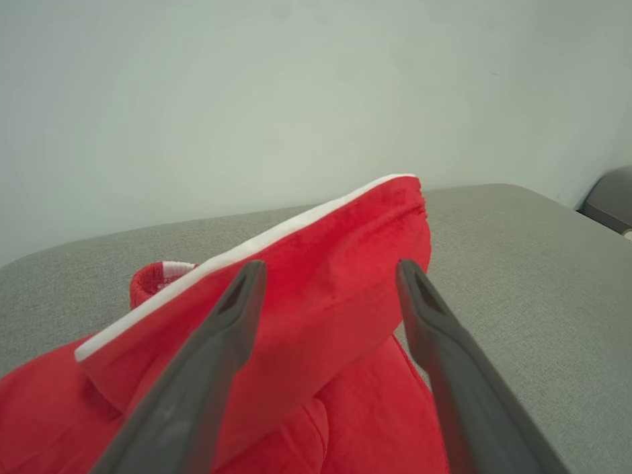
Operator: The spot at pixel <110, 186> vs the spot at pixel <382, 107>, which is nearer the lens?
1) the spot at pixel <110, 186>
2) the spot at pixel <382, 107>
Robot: 1
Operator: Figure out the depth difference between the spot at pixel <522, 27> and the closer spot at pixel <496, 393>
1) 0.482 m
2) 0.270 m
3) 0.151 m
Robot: 1
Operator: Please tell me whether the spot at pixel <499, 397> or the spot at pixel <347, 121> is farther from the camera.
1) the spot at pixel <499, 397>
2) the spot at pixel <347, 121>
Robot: 2
